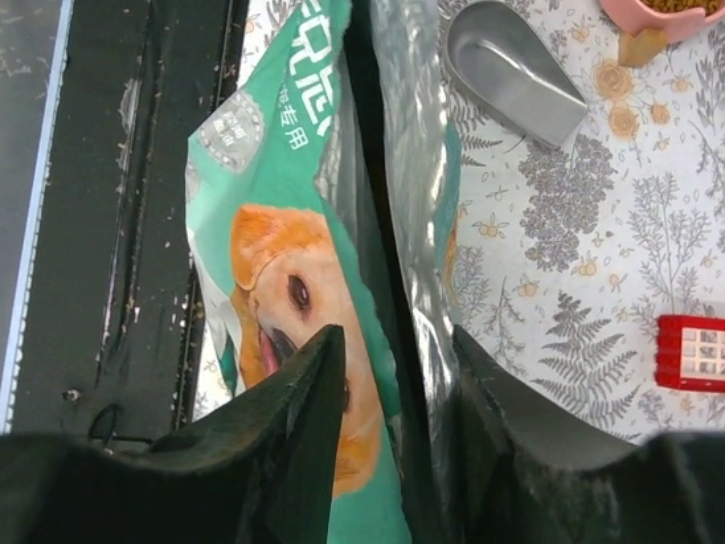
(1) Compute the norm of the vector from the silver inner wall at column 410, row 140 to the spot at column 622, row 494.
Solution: 9.9 centimetres
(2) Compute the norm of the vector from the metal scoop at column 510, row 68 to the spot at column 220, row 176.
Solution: 34.6 centimetres
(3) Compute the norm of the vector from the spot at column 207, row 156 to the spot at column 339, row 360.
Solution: 16.2 centimetres
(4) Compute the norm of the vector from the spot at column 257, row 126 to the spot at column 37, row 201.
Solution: 31.1 centimetres
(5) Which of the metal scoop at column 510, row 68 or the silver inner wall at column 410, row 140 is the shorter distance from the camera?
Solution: The silver inner wall
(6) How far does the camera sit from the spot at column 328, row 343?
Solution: 12.8 centimetres
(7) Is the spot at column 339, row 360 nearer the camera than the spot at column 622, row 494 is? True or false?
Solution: False
